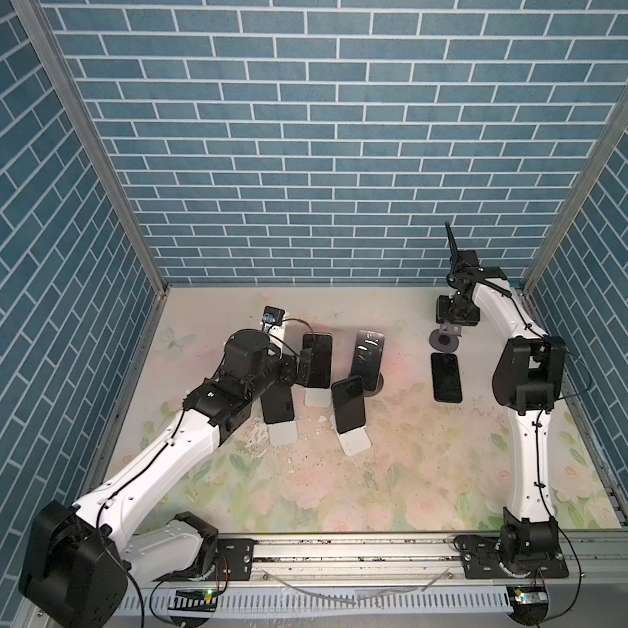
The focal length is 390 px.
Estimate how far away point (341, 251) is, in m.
1.181
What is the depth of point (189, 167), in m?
0.974
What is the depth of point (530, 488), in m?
0.661
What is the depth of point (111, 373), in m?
1.009
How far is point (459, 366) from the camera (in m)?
1.043
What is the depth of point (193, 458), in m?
0.523
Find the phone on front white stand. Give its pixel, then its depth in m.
(350, 419), 0.886 m
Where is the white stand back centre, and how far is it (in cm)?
(319, 397), 97.8 cm
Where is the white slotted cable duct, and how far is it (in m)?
(494, 595), 0.721 m
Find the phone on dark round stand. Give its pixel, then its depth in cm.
(368, 356), 95.2 cm
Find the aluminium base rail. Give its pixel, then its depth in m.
(396, 574), 0.745 m
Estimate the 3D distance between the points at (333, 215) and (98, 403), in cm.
77.6
